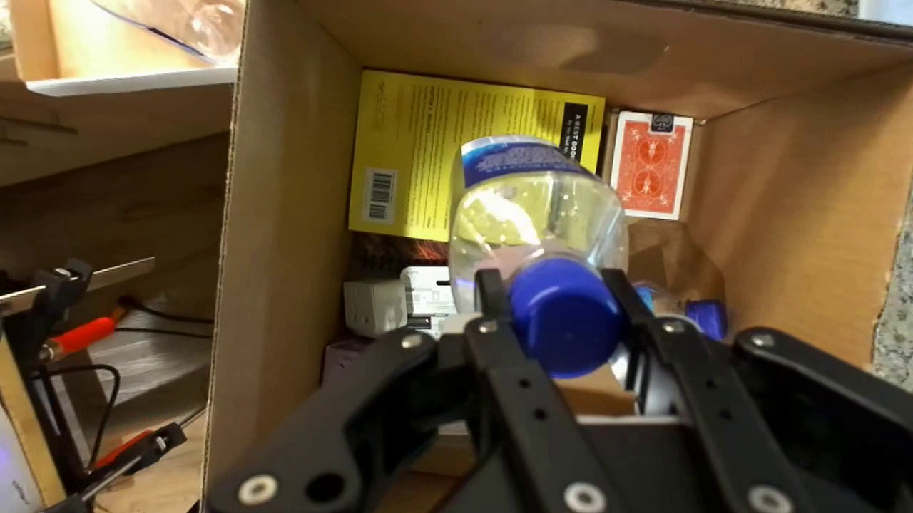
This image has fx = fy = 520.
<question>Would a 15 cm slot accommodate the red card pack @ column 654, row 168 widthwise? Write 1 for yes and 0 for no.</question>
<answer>1</answer>
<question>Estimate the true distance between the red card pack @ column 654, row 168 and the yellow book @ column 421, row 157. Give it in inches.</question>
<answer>8.3 in</answer>
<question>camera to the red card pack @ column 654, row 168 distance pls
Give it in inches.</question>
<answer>18.6 in</answer>
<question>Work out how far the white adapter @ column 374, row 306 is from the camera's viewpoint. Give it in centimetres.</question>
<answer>45.3 cm</answer>
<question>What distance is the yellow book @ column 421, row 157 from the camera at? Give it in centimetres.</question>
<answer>45.3 cm</answer>
